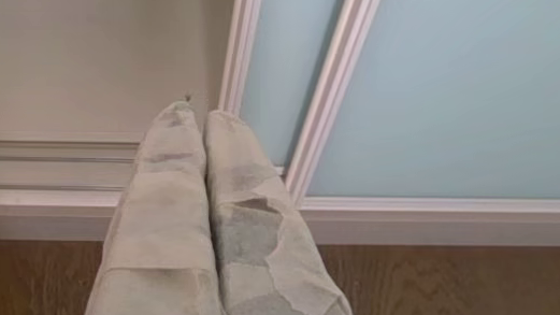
The spot at pixel (525,87) is at a depth of 71.0 cm.
The spot at pixel (37,137) is at a depth of 82.3 cm.
The spot at pixel (36,15) is at a depth of 93.2 cm.
The spot at pixel (4,242) is at a depth of 81.3 cm.
The spot at pixel (103,19) is at a depth of 94.7 cm.
The spot at pixel (331,124) is at a depth of 71.5 cm.
In the real scene, the spot at pixel (4,242) and the spot at pixel (525,87) are separated by 59.2 cm, point to point.
